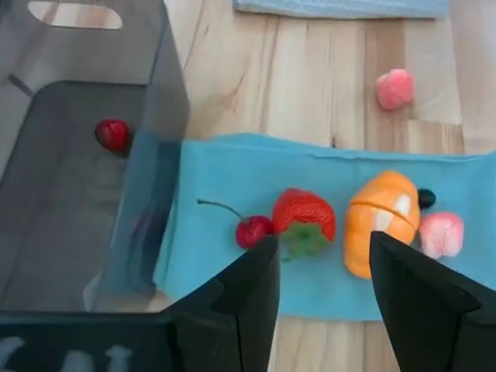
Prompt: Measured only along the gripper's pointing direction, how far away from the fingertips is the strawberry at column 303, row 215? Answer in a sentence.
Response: Projected onto the approach axis, the distance from the fingertips to the strawberry at column 303, row 215 comes to 3.1 in.

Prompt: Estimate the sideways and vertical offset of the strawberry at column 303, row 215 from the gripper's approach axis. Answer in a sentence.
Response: The sideways and vertical offset from the gripper's axis to the strawberry at column 303, row 215 is 0.2 in to the left and 1.0 in down.

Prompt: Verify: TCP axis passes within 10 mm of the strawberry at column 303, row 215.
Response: No.

